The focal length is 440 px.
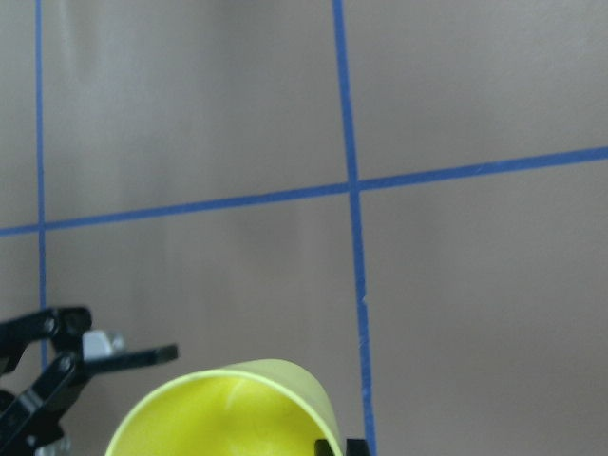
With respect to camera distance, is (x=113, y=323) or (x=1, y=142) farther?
(x=1, y=142)

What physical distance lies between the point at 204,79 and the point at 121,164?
138 mm

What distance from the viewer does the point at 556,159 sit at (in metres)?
0.373

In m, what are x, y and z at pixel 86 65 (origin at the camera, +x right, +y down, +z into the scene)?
(-0.268, -0.199, 0.539)

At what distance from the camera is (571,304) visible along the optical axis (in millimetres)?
359

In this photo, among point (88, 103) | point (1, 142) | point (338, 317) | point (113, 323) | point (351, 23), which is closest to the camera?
point (338, 317)

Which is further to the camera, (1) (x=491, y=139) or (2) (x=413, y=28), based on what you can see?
(2) (x=413, y=28)

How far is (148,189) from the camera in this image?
0.491m

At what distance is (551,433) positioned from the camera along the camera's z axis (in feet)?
1.156

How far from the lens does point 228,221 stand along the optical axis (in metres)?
0.458

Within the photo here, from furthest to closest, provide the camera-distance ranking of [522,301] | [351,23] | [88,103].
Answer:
[88,103], [351,23], [522,301]

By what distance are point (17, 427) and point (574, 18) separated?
534mm

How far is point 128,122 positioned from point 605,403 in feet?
1.772

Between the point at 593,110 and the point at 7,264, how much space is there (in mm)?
651

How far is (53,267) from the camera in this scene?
0.518 metres

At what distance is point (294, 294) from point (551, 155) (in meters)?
0.261

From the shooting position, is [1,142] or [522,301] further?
[1,142]

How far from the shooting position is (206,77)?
0.485m

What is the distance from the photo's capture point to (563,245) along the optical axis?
36.5 centimetres

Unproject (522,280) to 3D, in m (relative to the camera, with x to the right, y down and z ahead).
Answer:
(0.185, 0.046, 0.371)

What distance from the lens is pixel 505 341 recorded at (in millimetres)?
370

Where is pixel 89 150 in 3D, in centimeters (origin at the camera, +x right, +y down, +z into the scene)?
(-25.6, -9.0, 52.2)

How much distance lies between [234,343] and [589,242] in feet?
1.090
